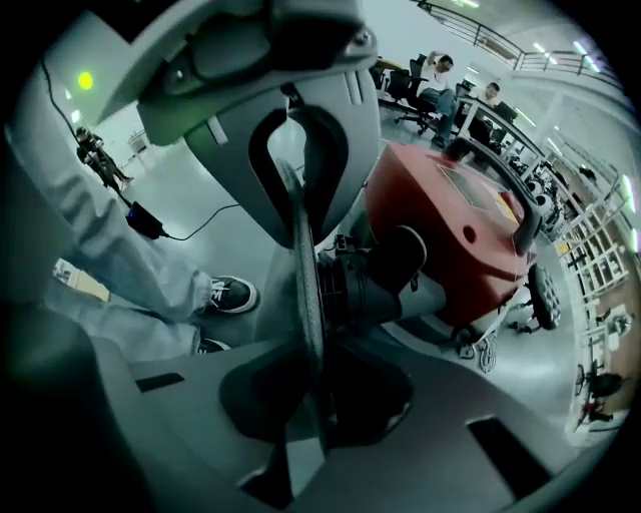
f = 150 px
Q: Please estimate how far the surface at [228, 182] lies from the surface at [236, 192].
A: My estimate is 0.008 m.
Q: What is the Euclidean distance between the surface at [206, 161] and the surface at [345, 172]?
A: Close to 0.081 m.
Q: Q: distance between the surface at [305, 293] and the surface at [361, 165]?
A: Approximately 0.085 m.
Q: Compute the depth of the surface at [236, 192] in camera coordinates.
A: About 0.084 m from the camera.
